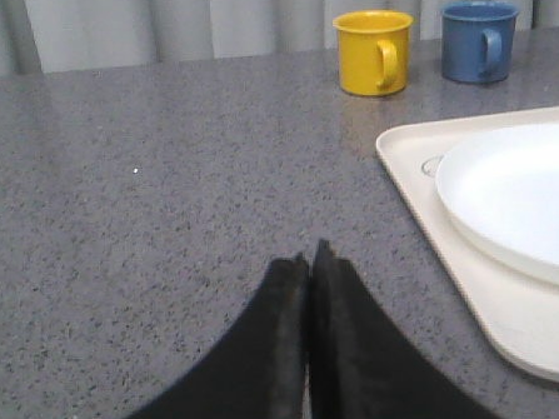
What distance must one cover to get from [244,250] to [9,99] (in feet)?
1.335

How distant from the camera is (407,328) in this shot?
0.313 m

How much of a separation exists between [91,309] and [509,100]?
414mm

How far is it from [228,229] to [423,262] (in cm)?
12.8

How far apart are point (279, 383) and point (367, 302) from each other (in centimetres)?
2.9

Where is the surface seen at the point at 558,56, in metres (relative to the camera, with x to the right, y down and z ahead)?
(0.309, -0.169, 0.658)

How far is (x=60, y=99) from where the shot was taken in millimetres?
648

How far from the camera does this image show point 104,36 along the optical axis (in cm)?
72.2

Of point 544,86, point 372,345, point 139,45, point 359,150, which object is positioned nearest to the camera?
point 372,345

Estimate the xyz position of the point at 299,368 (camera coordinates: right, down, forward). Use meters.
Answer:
(0.003, 0.022, 0.087)

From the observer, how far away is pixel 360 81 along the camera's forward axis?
592 mm

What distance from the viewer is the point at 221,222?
1.355 ft

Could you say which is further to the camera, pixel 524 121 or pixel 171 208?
pixel 524 121

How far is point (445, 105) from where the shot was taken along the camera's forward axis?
1.840ft

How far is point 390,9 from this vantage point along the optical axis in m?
0.758

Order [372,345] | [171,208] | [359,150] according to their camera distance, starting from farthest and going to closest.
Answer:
[359,150], [171,208], [372,345]

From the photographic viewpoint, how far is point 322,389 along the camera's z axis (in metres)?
0.098

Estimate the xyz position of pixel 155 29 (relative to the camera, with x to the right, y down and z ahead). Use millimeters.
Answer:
(-150, -218, 739)

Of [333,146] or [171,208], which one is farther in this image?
[333,146]

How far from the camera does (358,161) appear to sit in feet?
1.563

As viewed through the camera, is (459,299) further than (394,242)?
No

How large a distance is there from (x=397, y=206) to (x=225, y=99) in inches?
10.56

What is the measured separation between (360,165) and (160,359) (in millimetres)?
227
